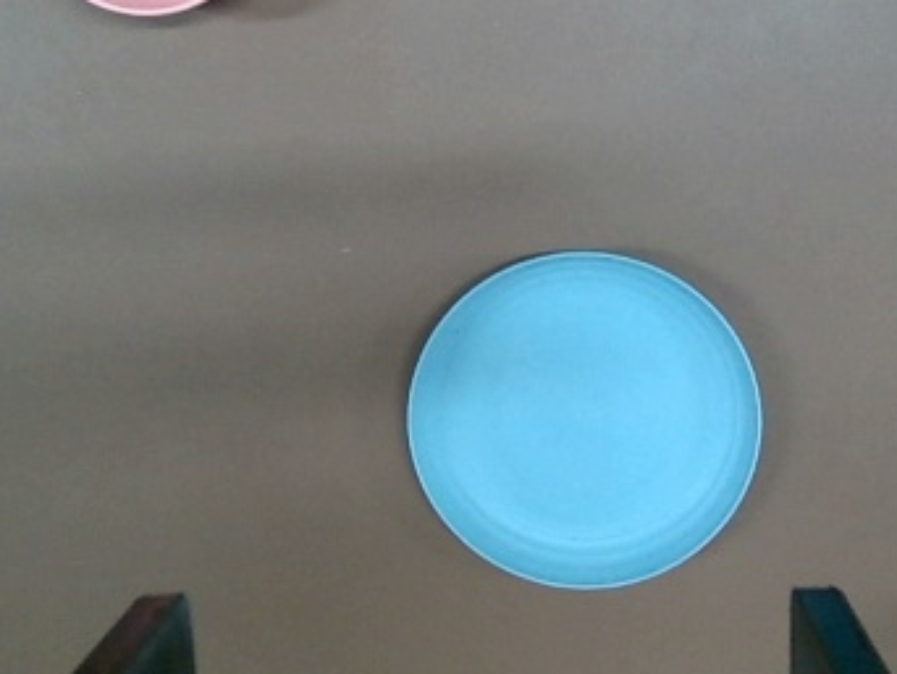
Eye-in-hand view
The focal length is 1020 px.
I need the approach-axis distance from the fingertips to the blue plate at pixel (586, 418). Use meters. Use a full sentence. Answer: Depth-wise, along the approach, the blue plate at pixel (586, 418) lies in front of the fingers by 0.425m.
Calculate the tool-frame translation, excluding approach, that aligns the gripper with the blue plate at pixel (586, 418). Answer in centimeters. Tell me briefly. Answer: Go 2.9cm right and 9.8cm down.
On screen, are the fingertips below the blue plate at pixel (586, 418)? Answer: Yes.
